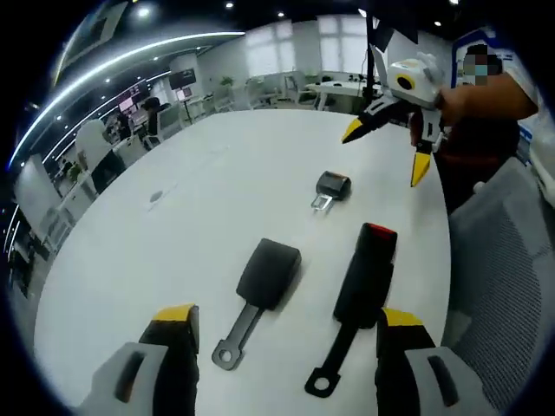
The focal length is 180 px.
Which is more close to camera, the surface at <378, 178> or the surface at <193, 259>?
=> surface at <193, 259>
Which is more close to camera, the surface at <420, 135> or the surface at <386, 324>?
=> surface at <386, 324>
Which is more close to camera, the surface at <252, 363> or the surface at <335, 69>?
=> surface at <252, 363>
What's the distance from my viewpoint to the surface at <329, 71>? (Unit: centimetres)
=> 274.9
